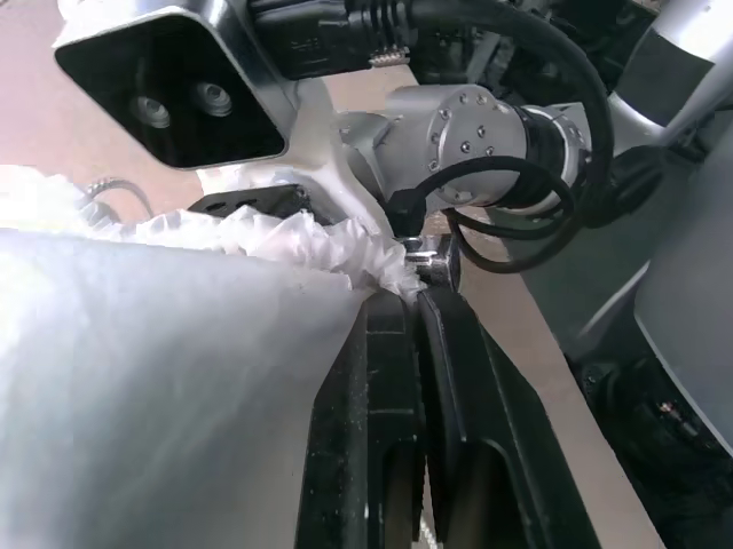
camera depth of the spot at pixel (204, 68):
0.087 m
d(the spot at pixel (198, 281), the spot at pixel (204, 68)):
0.044 m
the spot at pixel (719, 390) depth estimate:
0.272 m
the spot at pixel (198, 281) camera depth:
0.075 m
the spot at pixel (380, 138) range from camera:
0.185 m
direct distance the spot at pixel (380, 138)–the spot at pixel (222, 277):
0.124 m
